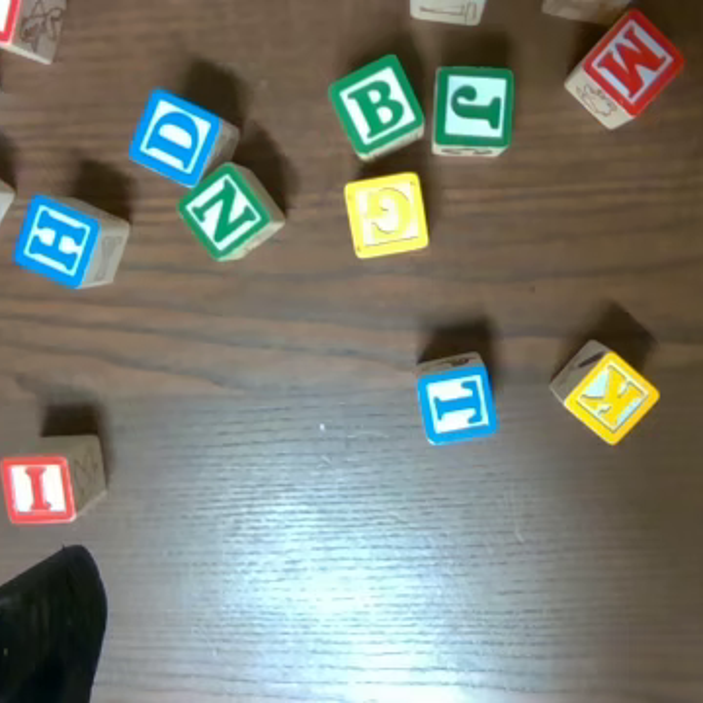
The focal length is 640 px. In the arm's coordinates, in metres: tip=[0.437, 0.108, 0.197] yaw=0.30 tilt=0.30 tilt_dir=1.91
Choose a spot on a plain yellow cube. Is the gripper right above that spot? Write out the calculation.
Plain yellow cube: at (381, 198)
Going straight down, the gripper lands at: (411, 371)
Error right in the image ≈ -0.012 m
Error up in the image ≈ 0.075 m
Image right, in the arm's axes = (cos(yaw), sin(yaw)) = (cos(0.30), sin(0.30)) = (0.955, 0.296)
Image up, in the arm's axes = (-sin(yaw), cos(yaw)) = (-0.296, 0.955)
Move = error right × image right + error up × image up = -0.012 × (0.955, 0.296) + 0.075 × (-0.296, 0.955) = (-0.034, 0.068) m
Goal = tip + move = (0.437, 0.108) + (-0.034, 0.068) = (0.403, 0.176) m
Length of the move = √((-0.034)² + 0.068²) = 0.076 m
Lined up (within 0.02 m)? 0.076 ≥ 0.02, so no
